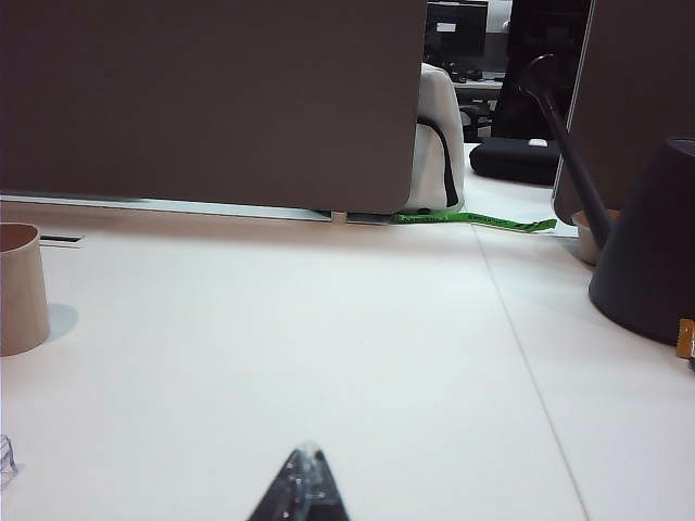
<question>How far is the cup at column 25, row 328 from the end of the gripper fingers?</question>
<answer>40.5 centimeters</answer>
